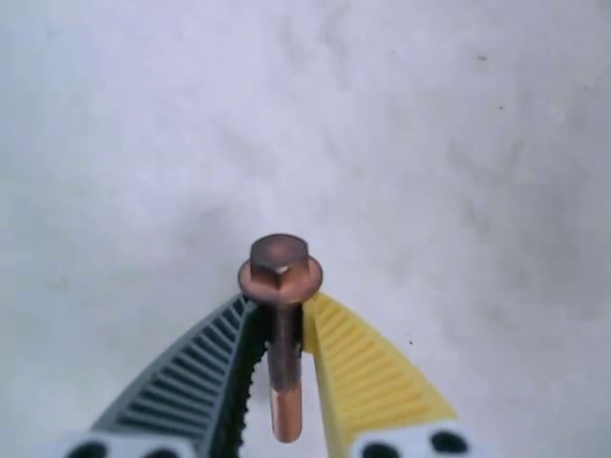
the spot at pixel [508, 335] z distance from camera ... 6 inches
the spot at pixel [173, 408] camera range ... 3 inches
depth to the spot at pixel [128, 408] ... 3 inches
